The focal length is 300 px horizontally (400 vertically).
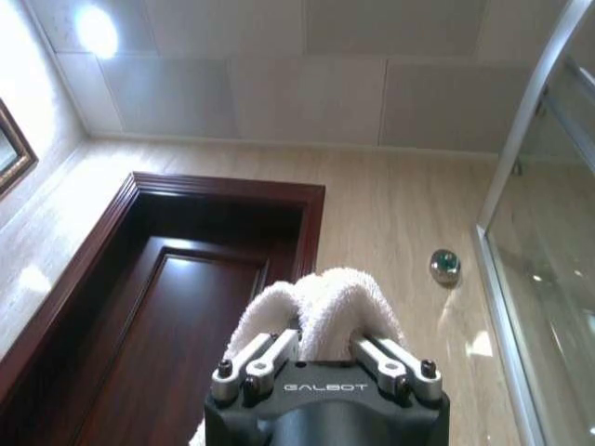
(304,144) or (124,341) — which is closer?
(124,341)

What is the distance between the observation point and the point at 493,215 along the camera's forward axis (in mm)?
911

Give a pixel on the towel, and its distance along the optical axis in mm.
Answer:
(322, 295), 181 mm

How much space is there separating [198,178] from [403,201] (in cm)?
79.9

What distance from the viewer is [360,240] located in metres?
1.020

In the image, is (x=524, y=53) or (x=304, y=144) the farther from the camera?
(x=304, y=144)

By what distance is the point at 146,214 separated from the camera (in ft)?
4.102

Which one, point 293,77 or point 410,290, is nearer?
point 410,290

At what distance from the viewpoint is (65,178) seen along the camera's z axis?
1.334m

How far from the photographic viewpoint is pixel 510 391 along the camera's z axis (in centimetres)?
71.4

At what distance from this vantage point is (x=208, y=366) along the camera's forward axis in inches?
36.15

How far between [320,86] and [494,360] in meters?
0.889

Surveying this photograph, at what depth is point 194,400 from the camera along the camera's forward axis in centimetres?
86.4

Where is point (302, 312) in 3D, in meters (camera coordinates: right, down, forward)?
(0.002, 0.038, 0.186)

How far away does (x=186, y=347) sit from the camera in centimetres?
95.8

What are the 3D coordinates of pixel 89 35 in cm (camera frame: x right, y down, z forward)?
(-86.1, -59.8, 124.1)

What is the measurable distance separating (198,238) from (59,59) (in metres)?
0.881

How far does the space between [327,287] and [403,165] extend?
3.713 ft
